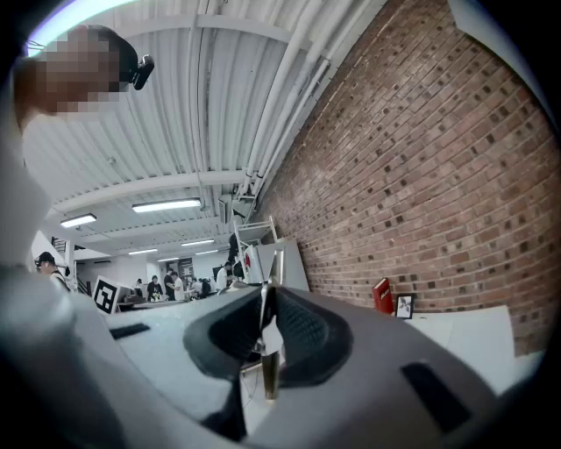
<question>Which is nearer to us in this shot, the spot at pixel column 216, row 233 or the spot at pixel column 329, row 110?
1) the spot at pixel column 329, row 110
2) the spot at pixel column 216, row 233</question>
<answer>1</answer>
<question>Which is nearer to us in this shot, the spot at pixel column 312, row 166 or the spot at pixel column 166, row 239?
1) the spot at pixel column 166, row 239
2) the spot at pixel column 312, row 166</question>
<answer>2</answer>
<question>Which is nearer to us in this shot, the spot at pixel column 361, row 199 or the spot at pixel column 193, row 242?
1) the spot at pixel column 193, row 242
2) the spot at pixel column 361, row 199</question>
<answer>2</answer>
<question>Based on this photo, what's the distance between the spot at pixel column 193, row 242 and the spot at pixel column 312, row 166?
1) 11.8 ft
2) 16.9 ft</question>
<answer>1</answer>
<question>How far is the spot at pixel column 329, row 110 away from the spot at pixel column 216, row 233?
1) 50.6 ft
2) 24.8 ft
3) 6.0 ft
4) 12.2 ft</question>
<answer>4</answer>
